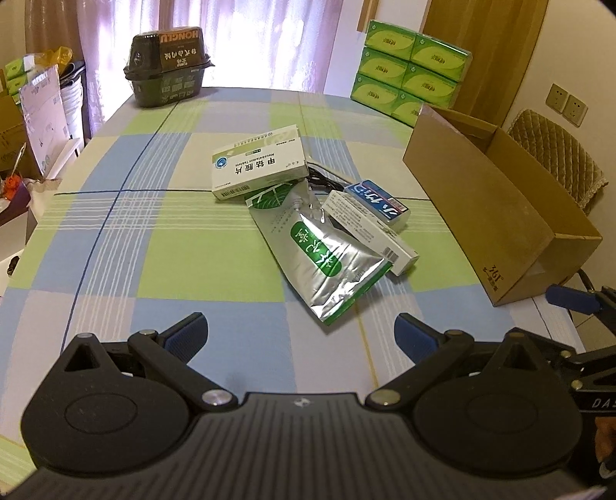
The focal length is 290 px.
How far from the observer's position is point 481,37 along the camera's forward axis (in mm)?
588

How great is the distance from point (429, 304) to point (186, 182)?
34.8 centimetres

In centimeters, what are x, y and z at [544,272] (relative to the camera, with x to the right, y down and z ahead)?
(30.7, 2.9, 27.8)

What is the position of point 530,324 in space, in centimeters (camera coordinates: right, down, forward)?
(31.0, 10.2, 30.1)

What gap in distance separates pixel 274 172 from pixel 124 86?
1.426 metres

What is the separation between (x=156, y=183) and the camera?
360 millimetres

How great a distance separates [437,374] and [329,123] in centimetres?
59.1

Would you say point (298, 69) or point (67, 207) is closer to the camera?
point (67, 207)

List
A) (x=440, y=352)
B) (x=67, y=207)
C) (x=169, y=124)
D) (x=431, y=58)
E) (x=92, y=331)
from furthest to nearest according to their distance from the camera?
(x=431, y=58)
(x=169, y=124)
(x=67, y=207)
(x=92, y=331)
(x=440, y=352)

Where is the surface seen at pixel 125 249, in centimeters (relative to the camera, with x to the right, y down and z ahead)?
(-20.3, -0.1, 28.1)

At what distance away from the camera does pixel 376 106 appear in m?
0.677

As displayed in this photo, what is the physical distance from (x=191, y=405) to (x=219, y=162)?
0.341 meters

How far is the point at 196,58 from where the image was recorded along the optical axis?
1.610 ft

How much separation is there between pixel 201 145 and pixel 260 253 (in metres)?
0.254

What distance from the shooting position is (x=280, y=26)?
1114 millimetres

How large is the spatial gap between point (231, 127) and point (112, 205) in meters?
0.271

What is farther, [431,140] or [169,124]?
[169,124]

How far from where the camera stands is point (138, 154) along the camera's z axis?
40.0cm

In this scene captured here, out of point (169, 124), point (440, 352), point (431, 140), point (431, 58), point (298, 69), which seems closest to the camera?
point (440, 352)

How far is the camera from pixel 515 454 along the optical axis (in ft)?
0.116

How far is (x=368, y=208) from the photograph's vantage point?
1.179 ft

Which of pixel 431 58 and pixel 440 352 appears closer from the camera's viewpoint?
pixel 440 352

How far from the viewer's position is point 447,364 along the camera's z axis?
2.96 inches
